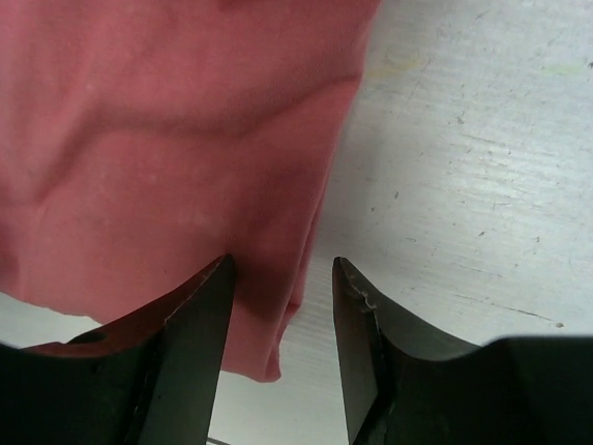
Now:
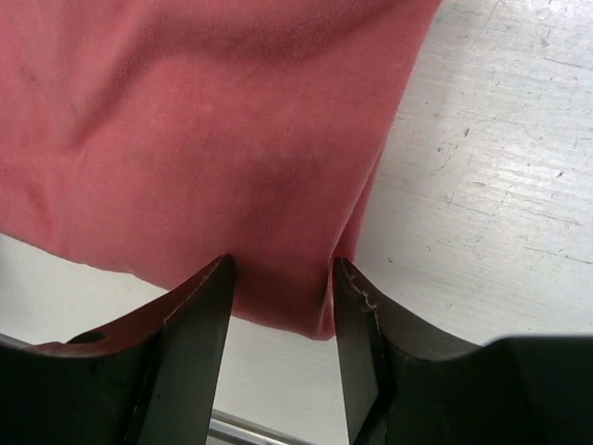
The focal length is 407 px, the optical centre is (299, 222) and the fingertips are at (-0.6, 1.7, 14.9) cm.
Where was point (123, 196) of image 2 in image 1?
[78, 253]
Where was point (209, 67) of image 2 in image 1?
[151, 142]
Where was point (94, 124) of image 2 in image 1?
[49, 188]
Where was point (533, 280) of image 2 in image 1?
[464, 324]
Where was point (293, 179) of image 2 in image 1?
[232, 241]
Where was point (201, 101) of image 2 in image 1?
[145, 172]
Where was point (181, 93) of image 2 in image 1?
[127, 165]
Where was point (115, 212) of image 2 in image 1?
[72, 267]
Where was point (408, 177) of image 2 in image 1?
[346, 232]
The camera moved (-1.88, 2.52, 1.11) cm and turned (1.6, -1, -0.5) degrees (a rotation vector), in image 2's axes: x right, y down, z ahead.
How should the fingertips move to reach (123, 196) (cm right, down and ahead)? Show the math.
Same point in image 1: (78, 253)
Lens distortion: small
Corrected for the turn = (78, 253) rotated by (-1.6, 1, 0.5) degrees = (86, 262)
Parallax in y = 262 - 196 = 66 px
Pixels from centre = 262 - 222 = 40 px
Depth = (focal length · move down - pixels from centre · move ahead) / parallax = (407 · 2.52 - 40 · 1.11) / 66 = (1025.64 - 44.4) / 66 = 981.24 / 66 = 14.9 cm
Right of the camera = (x - centre x) · depth / focal length = (123 - 299) · 14.9 / 407 = -6.4 cm
Down from the camera = (y - centre y) · depth / focal length = (196 - 222) · 14.9 / 407 = -1.0 cm
From the fingertips = (right, down, depth) - fingertips = (-6.4, -1.0, 14.9) - (-0.6, 1.7, 14.9) = (-5.8, -2.7, 0.0) cm
Would closing now pinch that exact spot? no
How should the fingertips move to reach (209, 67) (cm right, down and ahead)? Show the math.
Same point in image 1: (151, 142)
Lens distortion: small
Corrected for the turn = (151, 142) rotated by (-1.6, 1, 0.5) degrees = (160, 153)
Parallax in y = 153 - 67 = 86 px
Pixels from centre = 153 - 222 = -69 px
Depth = (focal length · move down - pixels from centre · move ahead) / parallax = (407 · 2.52 - (-69) · 1.11) / 86 = (1025.64 - (-76.59)) / 86 = 1102.23 / 86 = 12.8 cm
Right of the camera = (x - centre x) · depth / focal length = (209 - 299) · 12.8 / 407 = -2.8 cm
Down from the camera = (y - centre y) · depth / focal length = (67 - 222) · 12.8 / 407 = -4.9 cm
From the fingertips = (right, down, depth) - fingertips = (-2.8, -4.9, 12.8) - (-0.6, 1.7, 14.9) = (-2.2, -6.6, -2.1) cm
Would closing now pinch that exact spot? no
